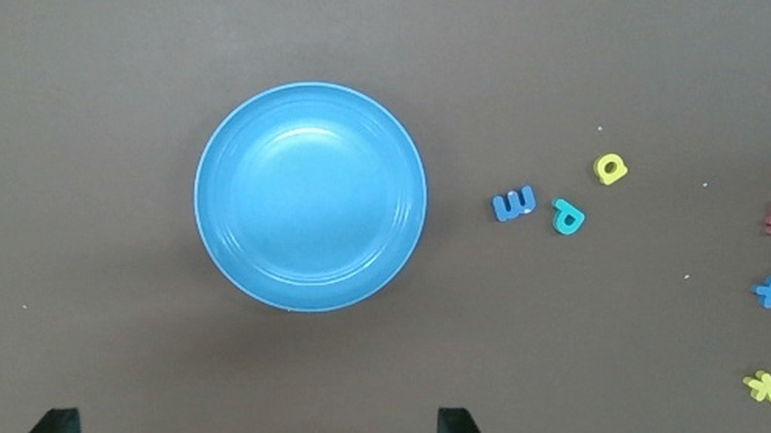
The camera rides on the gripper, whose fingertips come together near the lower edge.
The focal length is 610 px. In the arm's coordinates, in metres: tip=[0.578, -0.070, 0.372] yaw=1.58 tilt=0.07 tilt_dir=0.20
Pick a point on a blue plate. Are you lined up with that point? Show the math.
Blue plate: pixel (310, 186)
Spot straight below the gripper: (282, 200)
Gap right in the picture ≈ 0.025 m
Gap up in the picture ≈ 0.012 m
Picture right, in the arm's axes = (cos(yaw), sin(yaw)) = (cos(1.58), sin(1.58)) = (-0.009, 1.000)
Picture up, in the arm's axes = (-sin(yaw), cos(yaw)) = (-1.000, -0.009)
Move = gap right × picture right + gap up × picture up = 0.025 × (-0.009, 1.000) + 0.012 × (-1.000, -0.009) = (-0.012, 0.025) m
Goal = tip + move = (0.578, -0.070) + (-0.012, 0.025) = (0.566, -0.045) m
Distance to move = √((-0.012)² + 0.025²) = 0.028 m
Lined up (within 0.02 m)? 0.028 ≥ 0.02, so no
